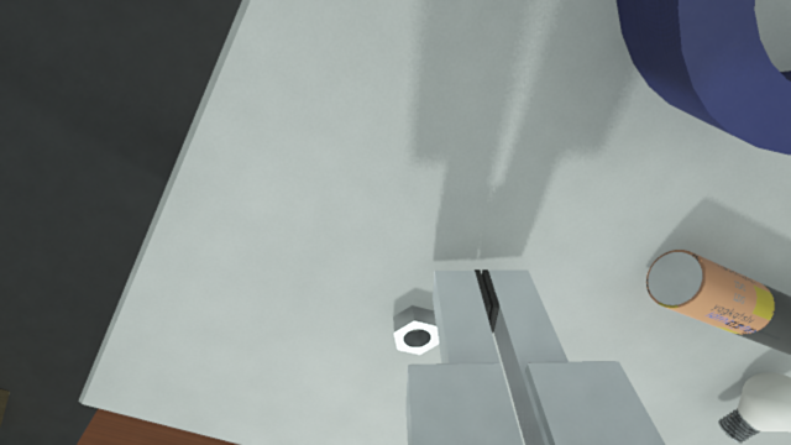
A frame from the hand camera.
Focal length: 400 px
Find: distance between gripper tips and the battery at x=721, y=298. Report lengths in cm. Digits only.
7.8
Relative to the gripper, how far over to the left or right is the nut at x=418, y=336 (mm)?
left 19
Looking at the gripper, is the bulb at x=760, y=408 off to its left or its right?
right
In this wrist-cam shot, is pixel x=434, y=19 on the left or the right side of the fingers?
left
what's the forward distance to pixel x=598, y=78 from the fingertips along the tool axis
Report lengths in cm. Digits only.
1.1
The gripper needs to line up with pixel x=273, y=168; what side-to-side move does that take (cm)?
left 6.4
